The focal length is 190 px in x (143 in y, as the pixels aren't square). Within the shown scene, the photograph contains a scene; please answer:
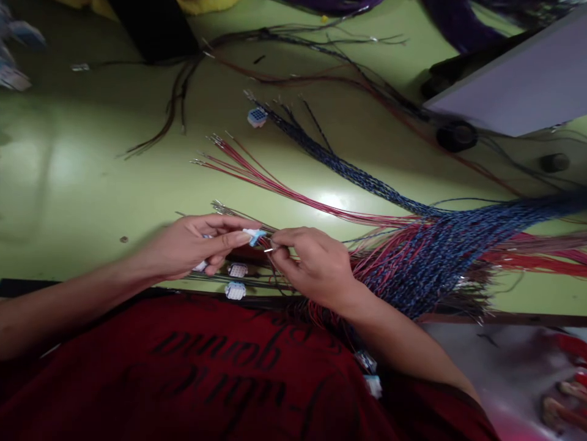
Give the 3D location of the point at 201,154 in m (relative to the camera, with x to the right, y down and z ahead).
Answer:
(-0.126, -0.120, 0.248)

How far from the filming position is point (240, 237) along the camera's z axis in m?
0.193

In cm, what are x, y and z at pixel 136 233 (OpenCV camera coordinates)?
(-19.9, 2.2, 21.7)

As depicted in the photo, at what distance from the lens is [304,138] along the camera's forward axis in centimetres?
29.3

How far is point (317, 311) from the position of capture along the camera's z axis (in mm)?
274

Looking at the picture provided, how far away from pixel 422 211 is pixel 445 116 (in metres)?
0.231

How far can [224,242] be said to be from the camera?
0.604 feet

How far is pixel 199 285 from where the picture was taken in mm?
240

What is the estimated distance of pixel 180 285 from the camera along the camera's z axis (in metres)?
0.232

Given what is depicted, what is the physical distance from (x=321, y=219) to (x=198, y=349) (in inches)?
15.46

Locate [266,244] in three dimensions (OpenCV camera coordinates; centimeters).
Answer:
(-3.1, 3.4, 20.9)

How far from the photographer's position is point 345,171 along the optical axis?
316 mm

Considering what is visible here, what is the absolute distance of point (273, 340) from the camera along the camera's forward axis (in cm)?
19.2

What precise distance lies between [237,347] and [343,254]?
5.77 inches

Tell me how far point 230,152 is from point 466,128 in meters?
0.421

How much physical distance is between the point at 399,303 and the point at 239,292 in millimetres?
233

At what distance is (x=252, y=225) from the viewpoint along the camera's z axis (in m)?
0.205
